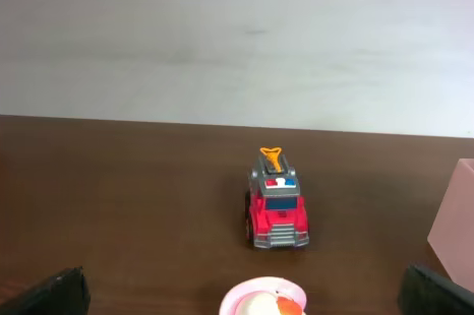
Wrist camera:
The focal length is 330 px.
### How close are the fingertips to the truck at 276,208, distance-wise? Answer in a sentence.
Right now, the truck at 276,208 is 24.1 centimeters from the gripper tips.

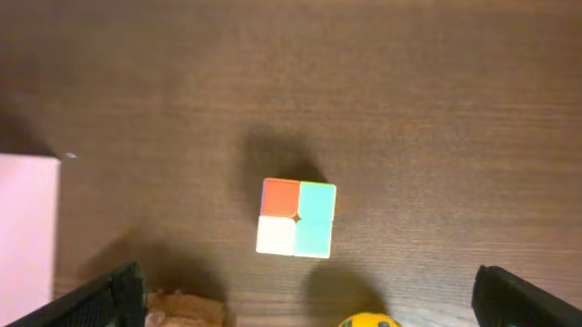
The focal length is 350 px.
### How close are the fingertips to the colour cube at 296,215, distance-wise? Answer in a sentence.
Right now, the colour cube at 296,215 is 14.6 centimeters from the gripper tips.

